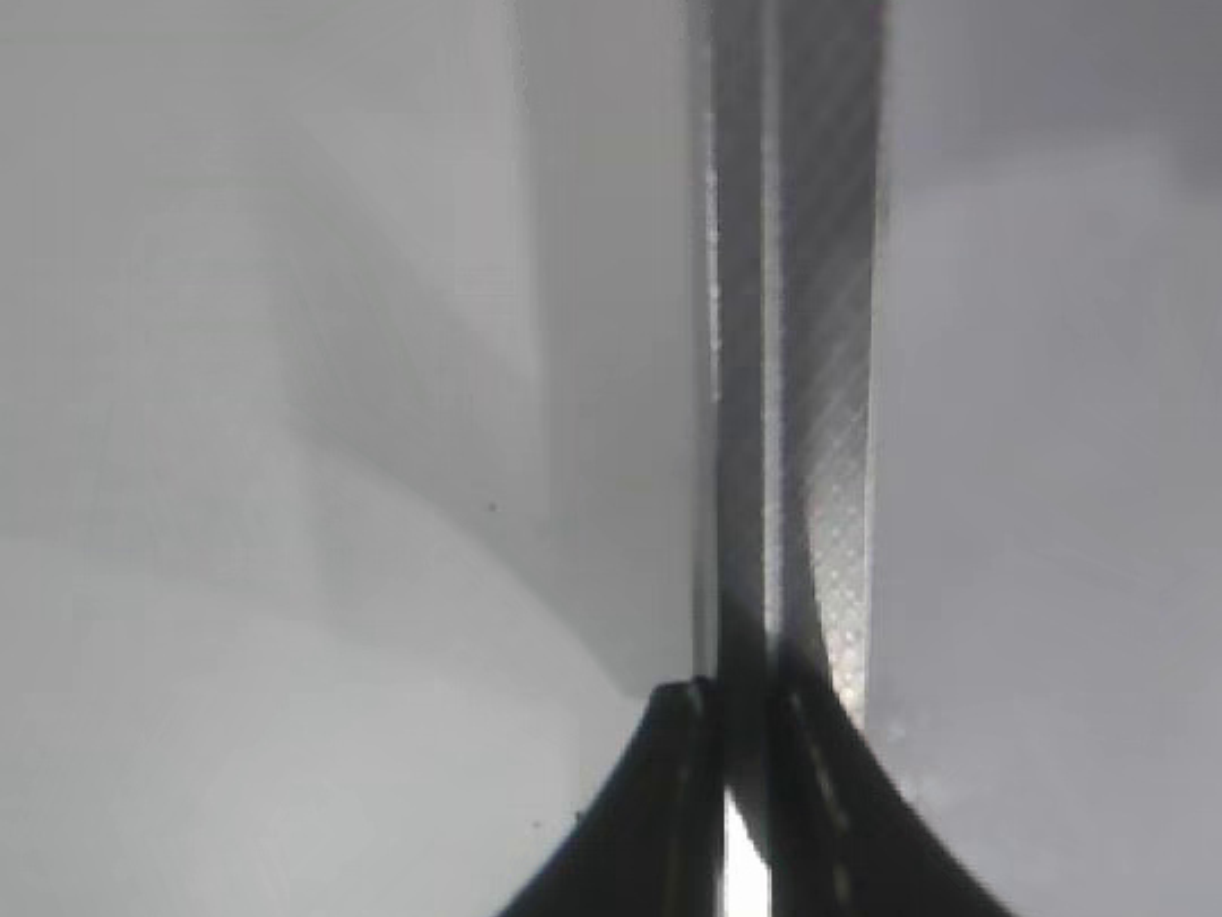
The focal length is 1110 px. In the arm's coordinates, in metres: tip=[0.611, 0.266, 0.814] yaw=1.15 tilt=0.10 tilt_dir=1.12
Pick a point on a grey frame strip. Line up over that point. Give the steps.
Grey frame strip: pixel (795, 309)
Spot straight below the gripper: (742, 764)
Error right in the image ≈ 0.005 m
Error up in the image ≈ 0.054 m
Image right, in the arm's axes = (cos(yaw), sin(yaw)) = (cos(1.15), sin(1.15)) = (0.408, 0.913)
Image up, in the arm's axes = (-sin(yaw), cos(yaw)) = (-0.913, 0.408)
Move = error right × image right + error up × image up = 0.005 × (0.408, 0.913) + 0.054 × (-0.913, 0.408) = (-0.047, 0.027) m
New position = tip + move = (0.611, 0.266) + (-0.047, 0.027) = (0.564, 0.293) m
Distance to move = √((-0.047)² + 0.027²) = 0.054 m
Lined up already (within 0.02 m)? 0.054 ≥ 0.02, so no
